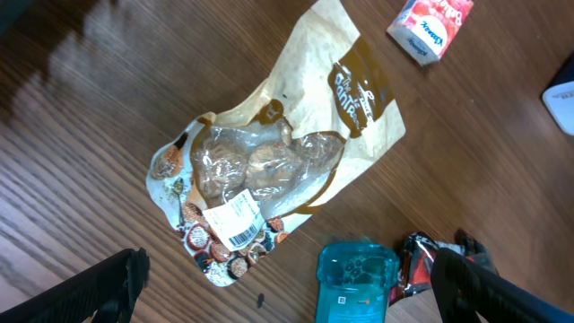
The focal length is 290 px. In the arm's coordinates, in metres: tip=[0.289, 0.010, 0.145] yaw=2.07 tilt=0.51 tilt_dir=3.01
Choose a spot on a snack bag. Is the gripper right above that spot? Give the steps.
Snack bag: pixel (262, 160)
Going straight down, the gripper lands at: (232, 199)
Error right in the picture: about 0.022 m
Error up in the picture: about 0.029 m
Picture right, in the arm's axes = (cos(yaw), sin(yaw)) = (cos(2.07), sin(2.07)) = (-0.479, 0.878)
Picture up, in the arm's axes = (-sin(yaw), cos(yaw)) = (-0.878, -0.479)
Move = error right * picture right + error up * picture up = 0.022 * (-0.479, 0.878) + 0.029 * (-0.878, -0.479) = (-0.036, 0.005) m
Target = tip + move = (0.289, 0.010) + (-0.036, 0.005) = (0.253, 0.015) m
Distance to move = sqrt((-0.036)^2 + 0.005^2) = 0.036 m
Lined up (within 0.02 m)? 0.036 >= 0.02, so no
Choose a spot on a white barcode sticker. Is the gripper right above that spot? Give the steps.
White barcode sticker: pixel (236, 221)
Going straight down, the gripper lands at: (232, 199)
Error right in the picture: about 0.004 m
Error up in the picture: about -0.018 m
Picture right, in the arm's axes = (cos(yaw), sin(yaw)) = (cos(2.07), sin(2.07)) = (-0.479, 0.878)
Picture up, in the arm's axes = (-sin(yaw), cos(yaw)) = (-0.878, -0.479)
Move = error right * picture right + error up * picture up = 0.004 * (-0.479, 0.878) + (-0.018) * (-0.878, -0.479) = (0.014, 0.012) m
Target = tip + move = (0.289, 0.010) + (0.014, 0.012) = (0.303, 0.022) m
Distance to move = sqrt(0.014^2 + 0.012^2) = 0.018 m
Lined up (within 0.02 m)? 0.018 < 0.02, so yes
